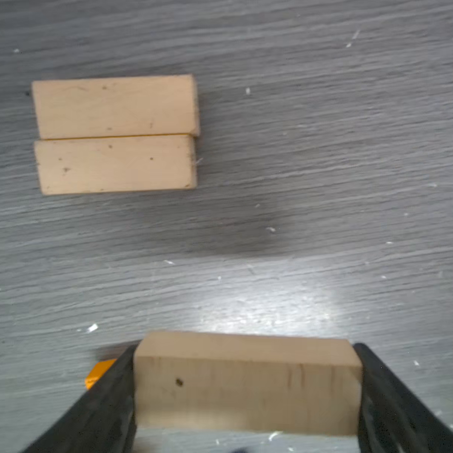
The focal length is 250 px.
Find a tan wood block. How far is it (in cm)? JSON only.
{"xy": [125, 106], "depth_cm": 11.9}
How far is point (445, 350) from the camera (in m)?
0.156
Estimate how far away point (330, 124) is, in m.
0.136
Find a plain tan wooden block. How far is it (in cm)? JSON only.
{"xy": [213, 381], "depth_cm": 7.5}
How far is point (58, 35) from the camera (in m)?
0.128
